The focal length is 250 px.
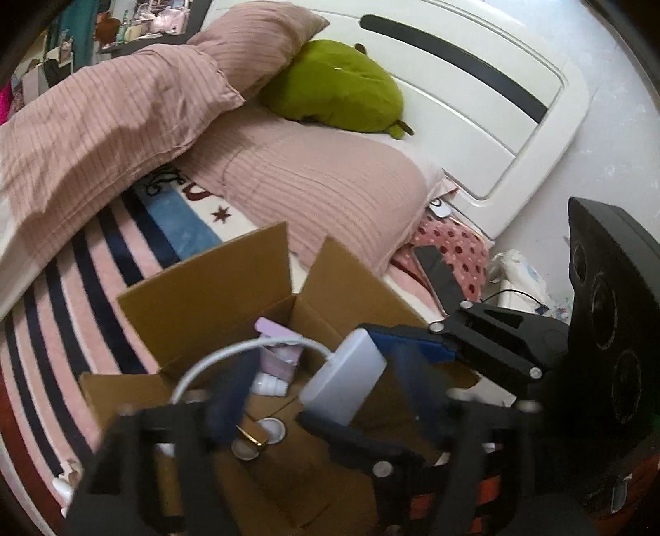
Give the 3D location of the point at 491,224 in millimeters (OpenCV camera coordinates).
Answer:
(415, -138, 541)

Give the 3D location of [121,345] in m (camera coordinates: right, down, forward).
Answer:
(-0.255, 0.083, 0.226)

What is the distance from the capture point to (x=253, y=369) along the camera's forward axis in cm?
10.8

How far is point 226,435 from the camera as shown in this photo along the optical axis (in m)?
0.067

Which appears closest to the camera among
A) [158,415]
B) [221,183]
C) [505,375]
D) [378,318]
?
[158,415]

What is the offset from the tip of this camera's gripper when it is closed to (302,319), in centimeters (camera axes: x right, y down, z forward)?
(-2.4, 0.3, 10.1)

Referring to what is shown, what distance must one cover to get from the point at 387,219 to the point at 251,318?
257mm

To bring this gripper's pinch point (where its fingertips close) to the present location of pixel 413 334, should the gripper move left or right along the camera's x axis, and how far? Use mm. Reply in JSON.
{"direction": "right", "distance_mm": 46}

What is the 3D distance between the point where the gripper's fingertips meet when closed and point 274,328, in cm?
7.3

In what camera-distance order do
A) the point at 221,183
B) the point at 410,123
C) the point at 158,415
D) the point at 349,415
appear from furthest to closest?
the point at 410,123 → the point at 221,183 → the point at 349,415 → the point at 158,415

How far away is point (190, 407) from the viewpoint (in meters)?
0.068

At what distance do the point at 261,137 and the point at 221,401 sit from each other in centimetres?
47.2

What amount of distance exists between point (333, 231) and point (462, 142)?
1.419 ft

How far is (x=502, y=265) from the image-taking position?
56.4cm

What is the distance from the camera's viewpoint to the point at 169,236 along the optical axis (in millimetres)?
338

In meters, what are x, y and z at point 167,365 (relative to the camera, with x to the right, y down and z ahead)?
(-0.121, 0.065, 0.153)

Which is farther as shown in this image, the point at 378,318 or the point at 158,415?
the point at 378,318

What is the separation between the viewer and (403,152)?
457 mm

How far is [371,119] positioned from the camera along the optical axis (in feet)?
1.515

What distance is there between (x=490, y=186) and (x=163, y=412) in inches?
26.75

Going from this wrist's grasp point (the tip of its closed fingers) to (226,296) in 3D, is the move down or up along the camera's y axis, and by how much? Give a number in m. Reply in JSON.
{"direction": "up", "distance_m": 0.022}

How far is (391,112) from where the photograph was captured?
455mm

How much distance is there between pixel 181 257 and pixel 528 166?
2.378 feet

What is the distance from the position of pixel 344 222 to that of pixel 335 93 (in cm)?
31.1

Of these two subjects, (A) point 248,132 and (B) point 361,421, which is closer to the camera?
(B) point 361,421

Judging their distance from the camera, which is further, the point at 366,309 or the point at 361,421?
the point at 361,421

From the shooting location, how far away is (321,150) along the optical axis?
1.388ft
